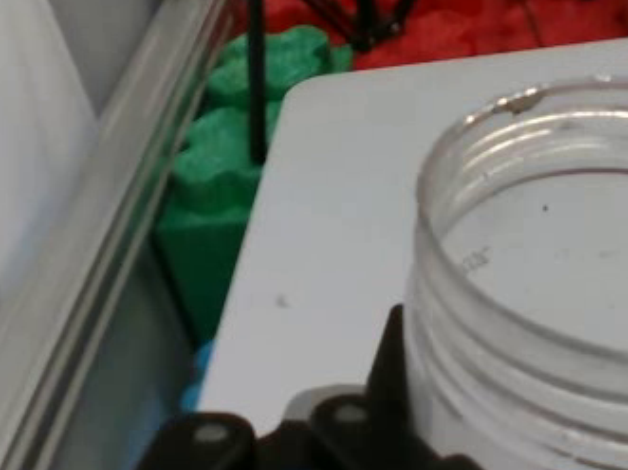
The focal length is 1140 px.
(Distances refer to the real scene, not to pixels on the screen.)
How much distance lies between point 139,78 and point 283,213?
318 mm

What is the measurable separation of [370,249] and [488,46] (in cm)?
42.0

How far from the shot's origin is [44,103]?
1.01m

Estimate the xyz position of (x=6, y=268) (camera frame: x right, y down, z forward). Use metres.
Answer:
(-0.238, 0.025, 0.912)

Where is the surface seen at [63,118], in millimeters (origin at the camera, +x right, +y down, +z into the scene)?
(-224, -105, 1038)

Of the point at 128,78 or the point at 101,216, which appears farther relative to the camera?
the point at 128,78

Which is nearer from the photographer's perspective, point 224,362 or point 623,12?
point 224,362

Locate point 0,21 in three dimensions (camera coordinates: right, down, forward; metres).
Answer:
(-0.255, -0.175, 0.945)

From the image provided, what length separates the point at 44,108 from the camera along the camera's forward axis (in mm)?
1005

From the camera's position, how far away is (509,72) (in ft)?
3.05

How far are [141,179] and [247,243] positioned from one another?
0.19 metres

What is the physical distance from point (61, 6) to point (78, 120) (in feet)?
0.34

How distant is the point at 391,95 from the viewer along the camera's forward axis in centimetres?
94.5

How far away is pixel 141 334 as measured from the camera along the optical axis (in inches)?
45.62

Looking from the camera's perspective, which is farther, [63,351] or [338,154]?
[338,154]

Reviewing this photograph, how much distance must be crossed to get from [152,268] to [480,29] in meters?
0.42

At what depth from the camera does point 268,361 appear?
2.385ft

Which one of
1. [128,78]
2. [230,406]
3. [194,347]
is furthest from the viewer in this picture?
[194,347]

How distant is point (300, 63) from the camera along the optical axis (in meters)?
1.14

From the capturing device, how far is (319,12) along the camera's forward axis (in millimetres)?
1048

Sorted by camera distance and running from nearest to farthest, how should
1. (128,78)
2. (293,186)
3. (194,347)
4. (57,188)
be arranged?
(293,186), (57,188), (128,78), (194,347)

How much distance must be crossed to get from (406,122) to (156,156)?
0.24m

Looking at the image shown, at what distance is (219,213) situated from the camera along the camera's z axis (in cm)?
102.6
